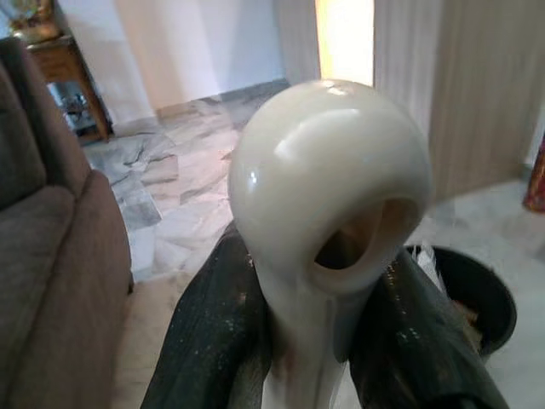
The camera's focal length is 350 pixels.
Work out how far point (x=364, y=302) is from the camera's viewpoint.
a. 214 mm
b. 64 mm
c. 95 mm
d. 143 mm
b. 64 mm
Which is nearer in depth, point (x=33, y=97) or point (x=402, y=15)?
a. point (x=33, y=97)
b. point (x=402, y=15)
a. point (x=33, y=97)
So how far away from us is point (x=37, y=104) in this picture?
a. 1622 mm
b. 852 mm
c. 448 mm
b. 852 mm
Which lies at a shorter distance from the camera: point (x=216, y=262) or point (x=70, y=261)?
a. point (x=216, y=262)
b. point (x=70, y=261)
a. point (x=216, y=262)
Need depth of point (x=449, y=30) from the camera.
a. 1099 mm
b. 552 mm
a. 1099 mm
Straight-line distance, point (x=216, y=262) to point (x=402, y=15)?
a. 705 mm
b. 6163 mm
c. 1453 mm
d. 2992 mm
c. 1453 mm
